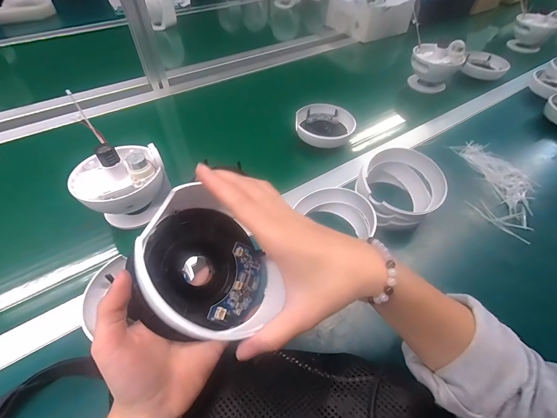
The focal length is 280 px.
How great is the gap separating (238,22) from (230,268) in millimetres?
1311

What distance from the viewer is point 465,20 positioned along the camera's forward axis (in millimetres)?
1062

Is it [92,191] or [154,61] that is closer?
[92,191]

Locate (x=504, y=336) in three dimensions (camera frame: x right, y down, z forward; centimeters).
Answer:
(18.6, 10.5, 22.9)

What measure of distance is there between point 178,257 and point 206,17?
4.294 ft

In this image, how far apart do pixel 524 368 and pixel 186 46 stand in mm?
1462

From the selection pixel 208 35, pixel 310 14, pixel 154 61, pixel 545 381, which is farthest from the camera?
pixel 208 35

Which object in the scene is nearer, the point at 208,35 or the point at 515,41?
the point at 515,41

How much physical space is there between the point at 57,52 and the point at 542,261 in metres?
1.43

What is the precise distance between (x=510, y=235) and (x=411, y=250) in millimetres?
143

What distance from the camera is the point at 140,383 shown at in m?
0.18

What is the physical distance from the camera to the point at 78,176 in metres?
0.39

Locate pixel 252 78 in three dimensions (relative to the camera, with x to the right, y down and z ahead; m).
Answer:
(-0.100, -0.492, 1.053)

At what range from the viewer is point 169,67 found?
96.9cm

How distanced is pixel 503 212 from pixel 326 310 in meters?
0.44

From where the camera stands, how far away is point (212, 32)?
1.24m

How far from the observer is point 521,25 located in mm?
852

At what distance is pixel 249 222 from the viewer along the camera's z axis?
18.1 cm

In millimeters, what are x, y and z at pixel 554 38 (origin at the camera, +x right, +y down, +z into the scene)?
(1145, -709, 1153)

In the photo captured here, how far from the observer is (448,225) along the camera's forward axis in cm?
43.5

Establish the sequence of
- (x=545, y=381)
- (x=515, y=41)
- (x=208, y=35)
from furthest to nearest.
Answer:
(x=208, y=35)
(x=515, y=41)
(x=545, y=381)

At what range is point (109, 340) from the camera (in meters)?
0.18

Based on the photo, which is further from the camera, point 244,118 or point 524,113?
point 244,118
